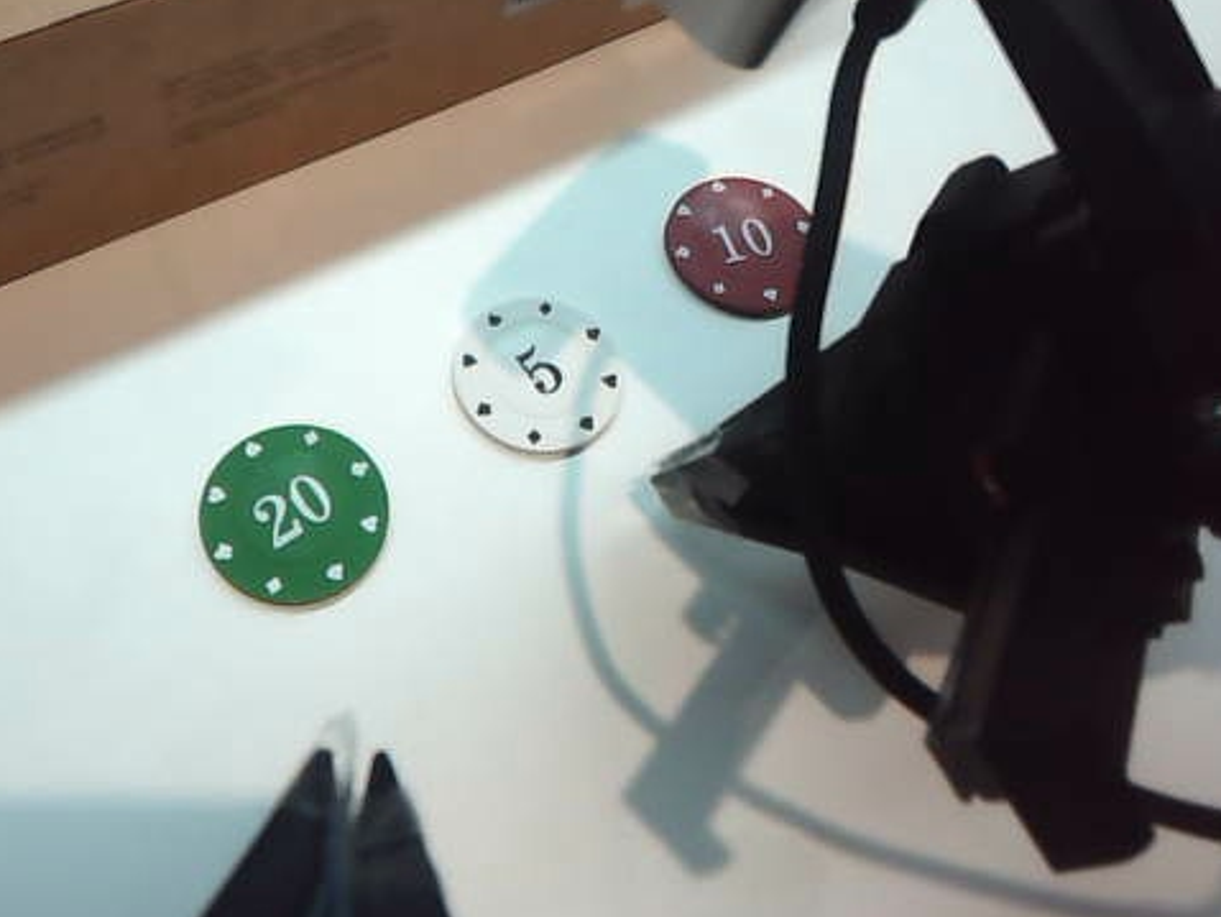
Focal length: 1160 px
Should a gripper that must stay clear of the white chip at (535, 363) avoid moving left from the green chip at (297, 504), as seen by the camera? no
If the white chip at (535, 363) is tapped gently on its left side as the camera sees it, so it shifts a bit, are the green chip at (297, 504) and the white chip at (535, 363) further apart or closer together afterwards? further apart
